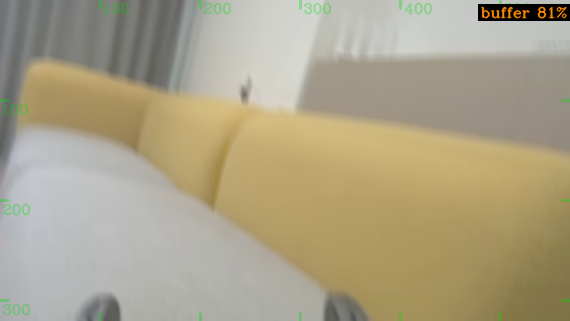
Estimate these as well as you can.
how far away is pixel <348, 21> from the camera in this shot 2.02m
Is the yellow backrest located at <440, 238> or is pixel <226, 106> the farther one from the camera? pixel <226, 106>
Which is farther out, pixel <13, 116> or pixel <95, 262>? pixel <13, 116>
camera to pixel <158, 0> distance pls 3.61m
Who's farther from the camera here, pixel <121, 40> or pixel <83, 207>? pixel <121, 40>
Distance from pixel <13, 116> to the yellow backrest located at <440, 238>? 3.14m
